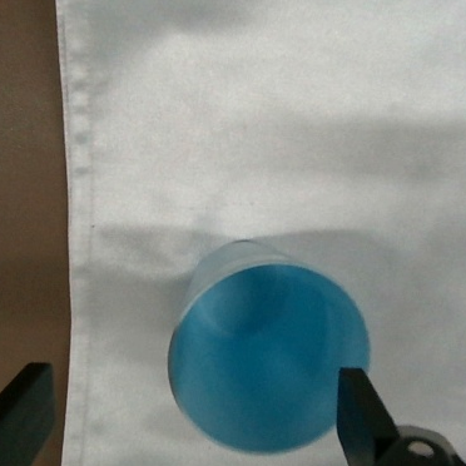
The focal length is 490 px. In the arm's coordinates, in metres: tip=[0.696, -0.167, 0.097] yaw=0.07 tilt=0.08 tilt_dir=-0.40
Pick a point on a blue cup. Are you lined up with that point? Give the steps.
Blue cup: pixel (266, 335)
Going straight down, the gripper lands at: (194, 301)
Offset right in the image ≈ 0.038 m
Offset up in the image ≈ -0.019 m
Image right, in the arm's axes = (cos(yaw), sin(yaw)) = (cos(0.07), sin(0.07)) = (0.998, 0.070)
Image up, in the arm's axes = (-sin(yaw), cos(yaw)) = (-0.070, 0.998)
Move = offset right * image right + offset up * image up = 0.038 * (0.998, 0.070) + (-0.019) * (-0.070, 0.998) = (0.039, -0.016) m
New position = tip + move = (0.696, -0.167) + (0.039, -0.016) = (0.735, -0.183) m
Length of the move = sqrt(0.039^2 + (-0.016)^2) = 0.042 m
Lined up (within 0.02 m)? 0.042 >= 0.02, so no
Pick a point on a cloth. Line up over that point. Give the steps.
Cloth: pixel (368, 88)
Going straight down, the gripper lands at: (194, 301)
Offset right in the image ≈ 0.092 m
Offset up in the image ≈ 0.110 m
Image right, in the arm's axes = (cos(yaw), sin(yaw)) = (cos(0.07), sin(0.07)) = (0.998, 0.070)
Image up, in the arm's axes = (-sin(yaw), cos(yaw)) = (-0.070, 0.998)
Move = offset right * image right + offset up * image up = 0.092 * (0.998, 0.070) + 0.110 * (-0.070, 0.998) = (0.084, 0.116) m
New position = tip + move = (0.696, -0.167) + (0.084, 0.116) = (0.780, -0.051) m
Length of the move = sqrt(0.084^2 + 0.116^2) = 0.143 m
Lined up to begin with (within 0.02 m)? 0.143 >= 0.02, so no
